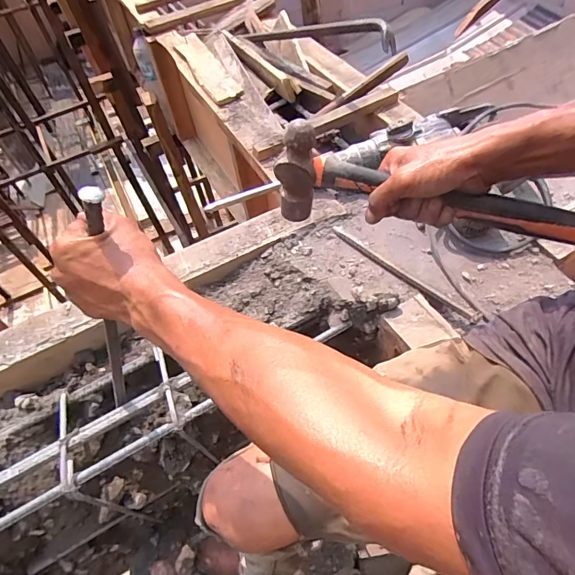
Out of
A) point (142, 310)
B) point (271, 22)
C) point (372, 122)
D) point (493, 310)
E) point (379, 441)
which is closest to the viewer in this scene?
point (379, 441)

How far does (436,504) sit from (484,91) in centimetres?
116.5

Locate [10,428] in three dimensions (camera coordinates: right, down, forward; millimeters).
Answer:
(-380, 194, 603)

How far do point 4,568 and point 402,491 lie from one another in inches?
27.14

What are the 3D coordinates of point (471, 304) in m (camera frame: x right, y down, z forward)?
(0.264, 0.024, 0.602)

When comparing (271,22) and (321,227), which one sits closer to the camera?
(321,227)

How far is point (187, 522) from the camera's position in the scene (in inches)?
30.73

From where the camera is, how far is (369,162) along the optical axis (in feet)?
2.37

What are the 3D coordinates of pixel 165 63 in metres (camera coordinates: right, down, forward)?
(-0.327, -0.607, 1.160)

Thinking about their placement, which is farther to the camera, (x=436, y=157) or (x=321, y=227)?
(x=321, y=227)

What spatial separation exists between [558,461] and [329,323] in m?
0.51

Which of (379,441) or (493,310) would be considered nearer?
(379,441)

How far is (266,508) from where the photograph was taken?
0.42 m

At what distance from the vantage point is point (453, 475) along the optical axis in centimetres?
16.1

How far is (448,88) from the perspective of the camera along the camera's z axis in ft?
3.33

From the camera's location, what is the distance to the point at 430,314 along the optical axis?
0.59 metres

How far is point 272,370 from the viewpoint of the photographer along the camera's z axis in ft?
0.79

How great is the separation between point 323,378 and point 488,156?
277 mm

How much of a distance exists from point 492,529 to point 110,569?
843 millimetres

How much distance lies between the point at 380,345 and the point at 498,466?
1.615ft

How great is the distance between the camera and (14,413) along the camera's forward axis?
24.13 inches

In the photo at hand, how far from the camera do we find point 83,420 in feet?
2.06

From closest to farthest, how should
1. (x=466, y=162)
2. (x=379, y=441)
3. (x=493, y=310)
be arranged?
(x=379, y=441), (x=466, y=162), (x=493, y=310)
